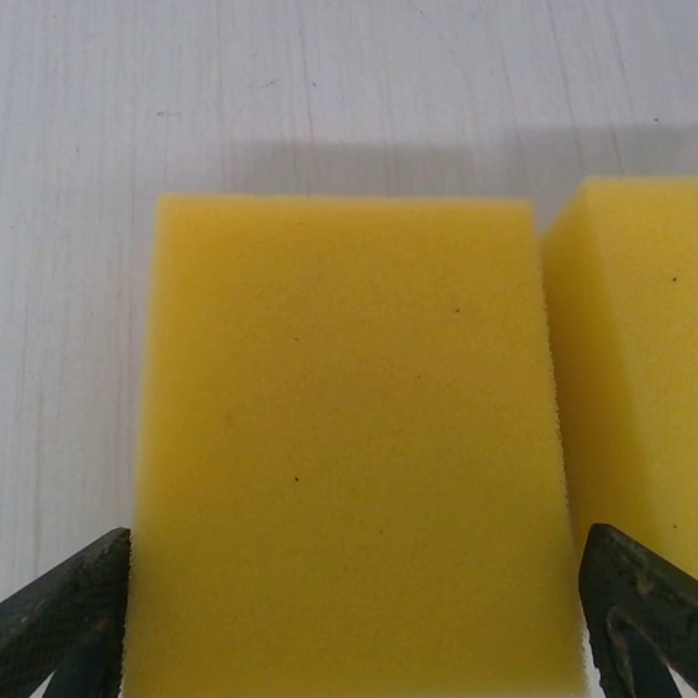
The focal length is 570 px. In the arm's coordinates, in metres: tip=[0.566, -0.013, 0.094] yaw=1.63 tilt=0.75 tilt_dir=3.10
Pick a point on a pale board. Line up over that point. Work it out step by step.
Pale board: pixel (26, 218)
Where the gripper would land: (362, 557)
Offset right in the picture ~ -0.074 m
Offset up in the picture ~ 0.070 m
Picture right, in the arm's axes = (cos(yaw), sin(yaw)) = (cos(1.63), sin(1.63)) = (-0.059, 0.998)
Picture up, in the arm's axes = (-sin(yaw), cos(yaw)) = (-0.998, -0.059)
Move = offset right * picture right + offset up * picture up = -0.074 * (-0.059, 0.998) + 0.070 * (-0.998, -0.059) = (-0.065, -0.078) m
New position = tip + move = (0.566, -0.013) + (-0.065, -0.078) = (0.501, -0.091) m
Distance to move = sqrt((-0.065)**2 + (-0.078)**2) = 0.102 m
Lined up before moving (within 0.02 m)? 0.102 >= 0.02, so no
